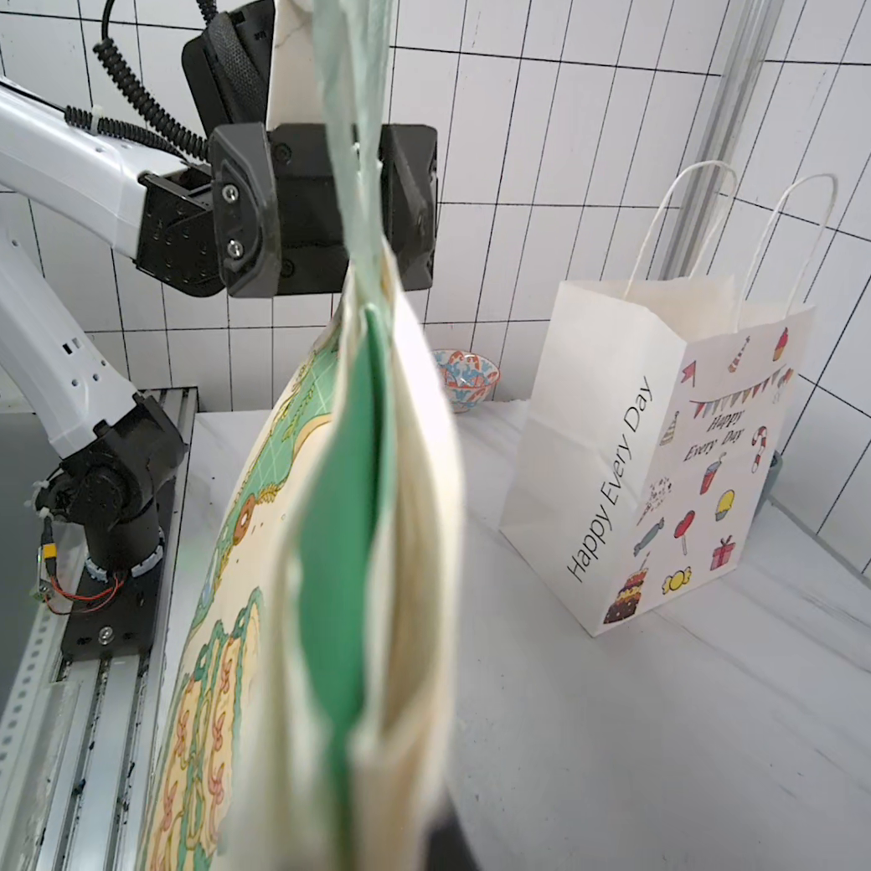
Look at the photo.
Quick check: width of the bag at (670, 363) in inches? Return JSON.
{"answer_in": 9.1}
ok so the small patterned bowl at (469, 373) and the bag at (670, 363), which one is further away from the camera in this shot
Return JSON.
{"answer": "small patterned bowl"}
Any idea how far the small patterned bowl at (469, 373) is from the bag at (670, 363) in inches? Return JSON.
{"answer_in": 16.3}
